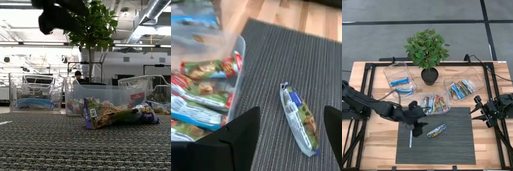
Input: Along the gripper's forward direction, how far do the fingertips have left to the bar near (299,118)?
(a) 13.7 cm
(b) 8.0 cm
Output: (a) 13.7 cm
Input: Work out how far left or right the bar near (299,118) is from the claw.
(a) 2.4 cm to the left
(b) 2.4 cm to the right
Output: (b) 2.4 cm to the right
